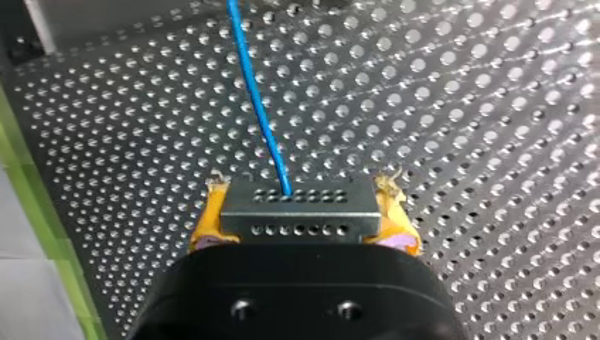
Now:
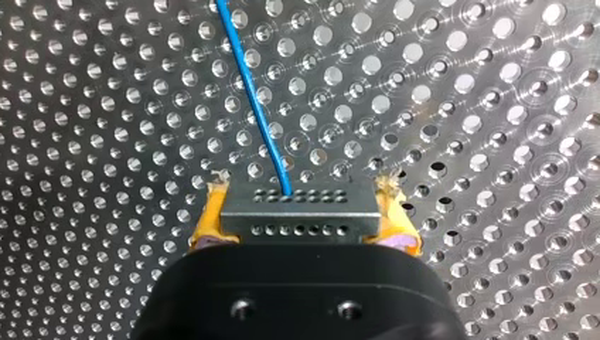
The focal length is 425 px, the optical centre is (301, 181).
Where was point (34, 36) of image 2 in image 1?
[198, 127]
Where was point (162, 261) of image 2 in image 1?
hidden
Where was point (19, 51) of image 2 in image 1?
[185, 136]
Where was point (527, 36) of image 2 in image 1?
[540, 166]
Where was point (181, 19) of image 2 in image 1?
[307, 130]
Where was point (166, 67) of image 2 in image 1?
[292, 158]
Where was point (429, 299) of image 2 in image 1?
on the gripper
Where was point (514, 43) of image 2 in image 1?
[532, 169]
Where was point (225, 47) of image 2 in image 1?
[336, 151]
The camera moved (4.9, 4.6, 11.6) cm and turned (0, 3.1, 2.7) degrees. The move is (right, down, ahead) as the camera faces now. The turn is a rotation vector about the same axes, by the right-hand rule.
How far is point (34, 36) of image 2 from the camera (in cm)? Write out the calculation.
In image 1: (198, 127)
Lens distortion: small
Corrected for the turn = (198, 127) rotated by (0, -3.1, -2.7) degrees = (171, 132)
Parallax in x = 171 - 34 = 137 px
Pixels from centre = 171 - 301 = -130 px
Depth = (focal length · move right - pixels from centre · move ahead) / parallax = (425 · 4.9 - (-130) · 11.6) / 137 = (2082.5 - (-1508)) / 137 = 3590.5 / 137 = 26.2 cm
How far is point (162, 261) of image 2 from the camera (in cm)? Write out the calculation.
In image 1: hidden, so can't triangulate
Depth ≈ 30.0 cm
